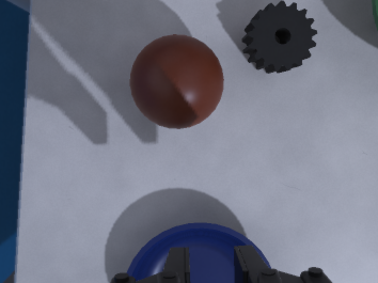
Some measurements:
1. From the wrist camera view, how far is the ball from the fingertips?
0.078 m
2. Distance, please: fingertips to the bowl near (205, 271).
0.066 m
